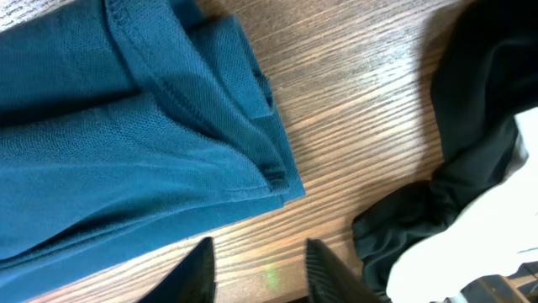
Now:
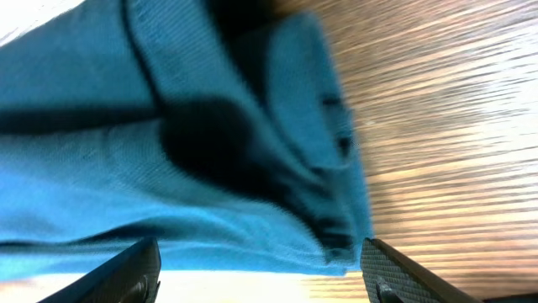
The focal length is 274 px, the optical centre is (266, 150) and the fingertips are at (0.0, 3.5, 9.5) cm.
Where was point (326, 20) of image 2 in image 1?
[242, 21]
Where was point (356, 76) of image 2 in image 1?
[266, 56]
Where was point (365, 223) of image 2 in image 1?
[289, 160]
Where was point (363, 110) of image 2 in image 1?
[275, 80]
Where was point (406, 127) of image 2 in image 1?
[303, 88]
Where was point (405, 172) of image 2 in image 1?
[308, 120]
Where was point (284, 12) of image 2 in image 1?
[214, 16]
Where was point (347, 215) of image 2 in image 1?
[278, 157]
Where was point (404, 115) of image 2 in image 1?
[300, 80]
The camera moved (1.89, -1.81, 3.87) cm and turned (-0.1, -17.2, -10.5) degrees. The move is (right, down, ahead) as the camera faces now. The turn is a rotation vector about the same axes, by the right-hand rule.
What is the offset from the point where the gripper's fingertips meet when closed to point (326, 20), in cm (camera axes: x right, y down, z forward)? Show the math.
Match in image 1: (242, 21)
Lens distortion: small
Corrected for the turn = (242, 21) rotated by (0.1, 17.2, 10.5) degrees = (350, 22)
Shift in x = 350 - 326 = 24 px
Pixels from centre = 350 - 266 = 84 px
Depth = (focal length × move right - pixels from centre × move ahead) / shift = (274 × 1.89 - 84 × 3.87) / 24 = (517.86 - 325.08) / 24 = 192.78 / 24 = 8.0 cm
Right of the camera = (x - centre x) × depth / focal length = (326 - 266) × 8.0 / 274 = 1.8 cm
Down from the camera = (y - centre y) × depth / focal length = (20 - 150) × 8.0 / 274 = -3.8 cm
From the fingertips = (right, down, depth) - fingertips = (1.8, -3.8, 8.0) - (0.0, 3.5, 9.5) = (1.8, -7.3, -1.5) cm
If I closed now, would that point be between the fingertips? no
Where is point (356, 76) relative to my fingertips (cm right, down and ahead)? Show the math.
Match in image 1: (266, 56)
Lens distortion: small
Corrected for the turn = (266, 56) rotated by (0.1, 17.2, 10.5) degrees = (369, 60)
Shift in y = 60 - 76 = -16 px
Pixels from centre = 60 - 150 = -90 px
Depth = (focal length × move down - pixels from centre × move ahead) / shift = (274 × (-1.81) - (-90) × 3.87) / (-16) = (-495.94 - (-348.3)) / (-16) = -147.64 / (-16) = 9.2 cm
Right of the camera = (x - centre x) × depth / focal length = (356 - 266) × 9.2 / 274 = 3.0 cm
Down from the camera = (y - centre y) × depth / focal length = (76 - 150) × 9.2 / 274 = -2.5 cm
From the fingertips = (right, down, depth) - fingertips = (3.0, -2.5, 9.2) - (0.0, 3.5, 9.5) = (3.0, -6.0, -0.3) cm
If I closed now, would that point be between the fingertips? no
